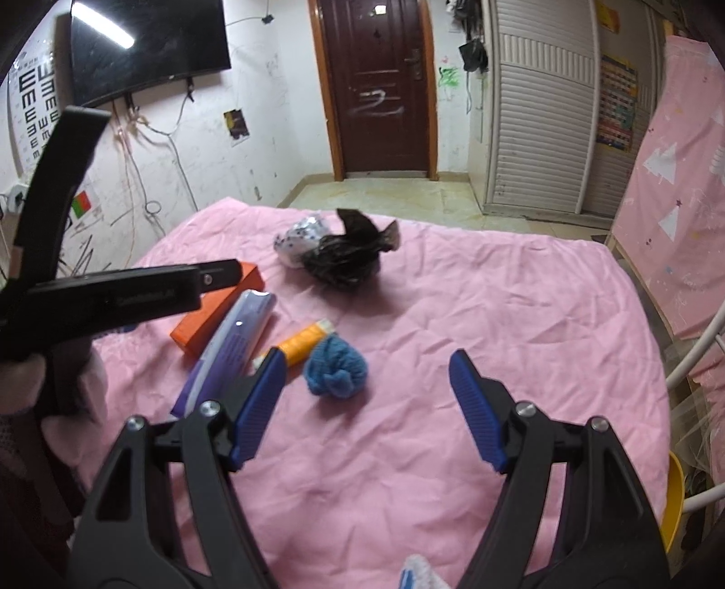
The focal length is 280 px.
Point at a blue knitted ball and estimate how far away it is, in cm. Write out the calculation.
Location: (335, 371)
Endpoints: (311, 352), (358, 391)
Apparent span = √((358 − 311)² + (391 − 352)²) = 61 px
Physical span ≈ 3.3 cm
Distance = focal length × physical span / apparent span = 280 × 3.3 / 61 = 15.1 cm
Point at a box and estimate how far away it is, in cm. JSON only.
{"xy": [195, 330], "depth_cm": 17.0}
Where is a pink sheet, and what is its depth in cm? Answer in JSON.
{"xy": [351, 487], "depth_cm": 11.1}
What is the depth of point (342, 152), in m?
2.24
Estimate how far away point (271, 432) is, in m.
0.14
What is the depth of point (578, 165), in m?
1.32
